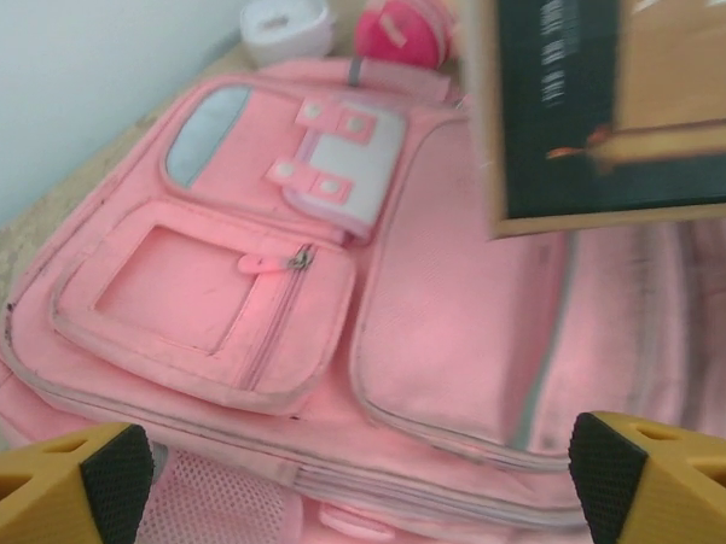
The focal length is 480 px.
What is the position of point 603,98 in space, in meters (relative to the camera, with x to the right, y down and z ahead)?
(0.078, -0.056, 0.154)

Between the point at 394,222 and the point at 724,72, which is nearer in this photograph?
the point at 724,72

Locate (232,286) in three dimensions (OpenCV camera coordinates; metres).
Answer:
(-0.074, 0.008, 0.268)

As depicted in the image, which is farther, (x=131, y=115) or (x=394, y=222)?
(x=131, y=115)

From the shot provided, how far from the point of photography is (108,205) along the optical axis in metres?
0.31

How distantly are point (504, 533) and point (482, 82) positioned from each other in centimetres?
18.7

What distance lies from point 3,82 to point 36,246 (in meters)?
0.14

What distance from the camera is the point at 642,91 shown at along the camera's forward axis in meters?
0.15

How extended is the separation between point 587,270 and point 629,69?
0.14m

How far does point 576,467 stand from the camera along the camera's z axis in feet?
0.31

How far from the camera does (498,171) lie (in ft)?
0.56

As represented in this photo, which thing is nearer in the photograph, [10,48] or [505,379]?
[505,379]

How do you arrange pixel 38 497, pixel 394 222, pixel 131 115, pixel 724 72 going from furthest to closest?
1. pixel 131 115
2. pixel 394 222
3. pixel 724 72
4. pixel 38 497

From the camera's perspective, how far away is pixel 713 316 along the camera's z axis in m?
0.25

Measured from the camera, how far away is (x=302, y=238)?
28.8 cm

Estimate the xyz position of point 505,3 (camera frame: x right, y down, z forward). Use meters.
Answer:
(0.045, -0.084, 0.147)

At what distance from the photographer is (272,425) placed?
22.5cm

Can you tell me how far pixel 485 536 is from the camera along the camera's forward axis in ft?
0.68

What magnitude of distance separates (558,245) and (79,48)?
1.456ft

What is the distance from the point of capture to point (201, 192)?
1.013 feet

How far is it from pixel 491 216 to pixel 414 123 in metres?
0.19

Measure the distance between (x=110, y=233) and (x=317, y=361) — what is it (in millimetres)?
157

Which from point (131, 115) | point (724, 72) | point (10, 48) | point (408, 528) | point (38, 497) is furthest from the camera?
point (131, 115)
